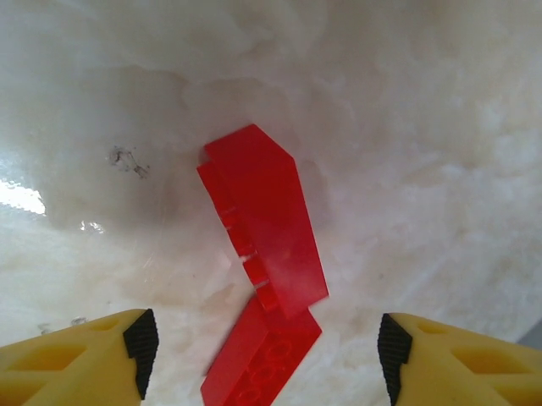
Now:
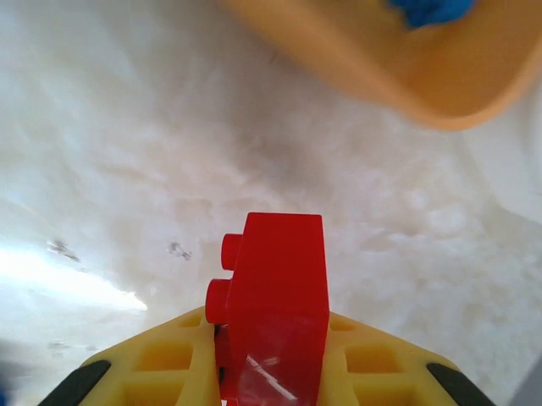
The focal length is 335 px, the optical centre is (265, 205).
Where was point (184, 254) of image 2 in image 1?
[137, 168]
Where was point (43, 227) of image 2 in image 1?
out of view
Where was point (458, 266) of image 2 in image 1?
[506, 215]
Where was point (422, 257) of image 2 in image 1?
[471, 200]
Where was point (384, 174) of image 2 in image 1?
[461, 70]
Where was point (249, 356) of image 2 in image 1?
moved
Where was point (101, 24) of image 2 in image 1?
out of view
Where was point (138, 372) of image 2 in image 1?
on the gripper
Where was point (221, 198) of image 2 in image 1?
[204, 73]
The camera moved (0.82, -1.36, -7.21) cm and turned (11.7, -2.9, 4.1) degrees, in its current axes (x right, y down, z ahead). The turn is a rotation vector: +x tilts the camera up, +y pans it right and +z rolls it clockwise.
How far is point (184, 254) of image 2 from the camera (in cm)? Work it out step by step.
Match in image 1: (137, 168)
Lens distortion: small
With the camera's turn undone = (137, 168) rotated by (-11.7, 2.9, -4.1) degrees = (156, 245)
Shift in x = 156 - 184 = -28 px
Pixels from centre = 156 - 265 = -109 px
Depth = (focal length * move right - pixels from centre * move ahead) / shift = (335 * 0.82 - (-109) * (-7.21)) / (-28) = (274.7 - 785.89) / (-28) = -511.19 / (-28) = 18.3 cm
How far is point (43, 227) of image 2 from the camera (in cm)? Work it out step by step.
Match in image 1: out of view, so can't triangulate
Depth ~ 15.1 cm
